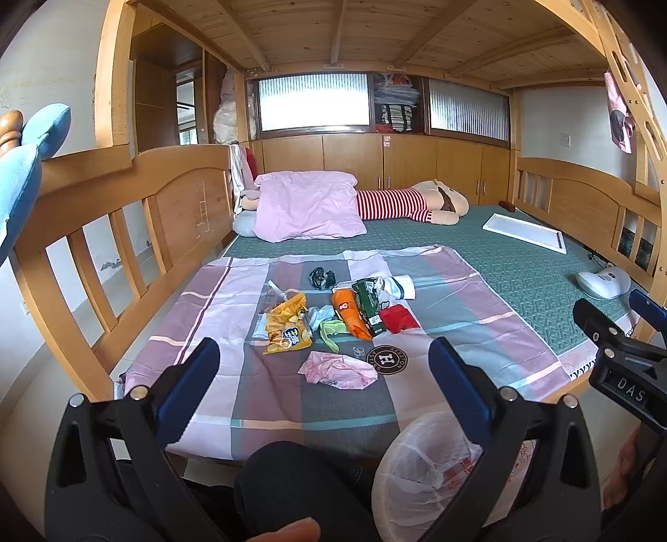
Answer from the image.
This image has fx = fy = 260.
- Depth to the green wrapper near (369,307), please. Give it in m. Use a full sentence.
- By my estimate, the green wrapper near (369,307) is 0.518 m from the camera.
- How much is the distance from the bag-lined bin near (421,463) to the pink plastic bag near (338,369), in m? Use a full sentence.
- Between the bag-lined bin near (421,463) and the pink plastic bag near (338,369), the distance is 0.213 m.
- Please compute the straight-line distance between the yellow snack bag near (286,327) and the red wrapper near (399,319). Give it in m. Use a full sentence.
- A string stretched from the yellow snack bag near (286,327) to the red wrapper near (399,319) would measure 0.241 m.
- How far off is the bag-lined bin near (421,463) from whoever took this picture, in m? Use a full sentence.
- The bag-lined bin near (421,463) is at a depth of 0.278 m.
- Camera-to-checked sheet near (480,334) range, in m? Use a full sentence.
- Along the camera's viewing axis, the checked sheet near (480,334) is 0.499 m out.
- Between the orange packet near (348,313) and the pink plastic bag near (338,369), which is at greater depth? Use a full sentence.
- Out of the orange packet near (348,313) and the pink plastic bag near (338,369), the one further from the camera is the orange packet.
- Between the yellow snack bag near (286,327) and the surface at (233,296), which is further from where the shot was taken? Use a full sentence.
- Between the surface at (233,296) and the yellow snack bag near (286,327), the more distant from the lens is the surface at (233,296).
